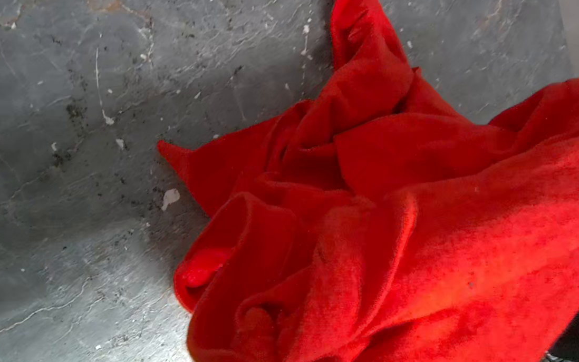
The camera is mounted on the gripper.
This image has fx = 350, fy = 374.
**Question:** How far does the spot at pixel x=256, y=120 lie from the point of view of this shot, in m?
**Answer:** 0.236

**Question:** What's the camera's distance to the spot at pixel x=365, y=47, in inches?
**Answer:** 10.1

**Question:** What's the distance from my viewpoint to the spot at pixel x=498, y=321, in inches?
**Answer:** 4.8

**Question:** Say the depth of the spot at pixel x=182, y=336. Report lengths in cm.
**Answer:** 19.9

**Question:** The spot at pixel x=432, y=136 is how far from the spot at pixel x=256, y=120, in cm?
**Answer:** 10.9

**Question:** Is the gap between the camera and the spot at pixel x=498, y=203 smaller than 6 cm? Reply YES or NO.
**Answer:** NO

